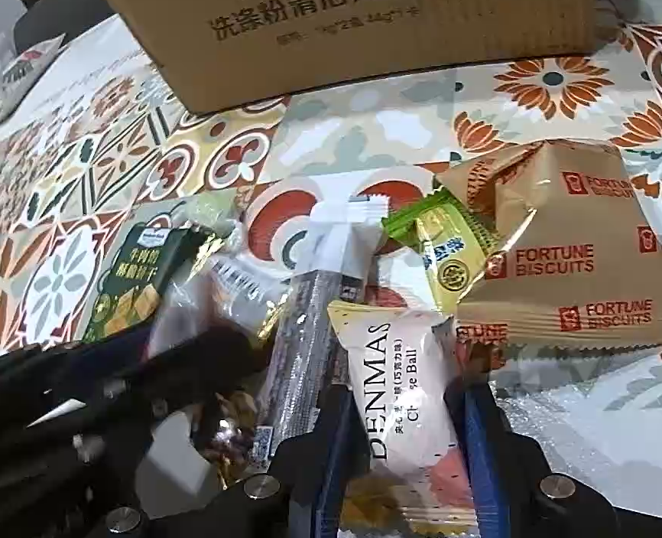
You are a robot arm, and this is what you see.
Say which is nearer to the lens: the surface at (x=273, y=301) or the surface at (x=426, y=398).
When the surface at (x=273, y=301) and the surface at (x=426, y=398) are compared by distance to the camera, the closer is the surface at (x=426, y=398).
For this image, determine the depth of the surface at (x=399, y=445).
The distance from the camera to the surface at (x=399, y=445) is 10.4cm.
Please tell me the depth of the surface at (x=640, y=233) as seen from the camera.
From where the picture was taken, the surface at (x=640, y=233) is about 10.0cm away.
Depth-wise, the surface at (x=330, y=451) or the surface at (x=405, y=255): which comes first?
Of the surface at (x=330, y=451) and the surface at (x=405, y=255), the shallower in depth is the surface at (x=330, y=451).
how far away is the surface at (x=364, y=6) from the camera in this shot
From the viewpoint of this photo, the surface at (x=364, y=6) is 18.9cm away.
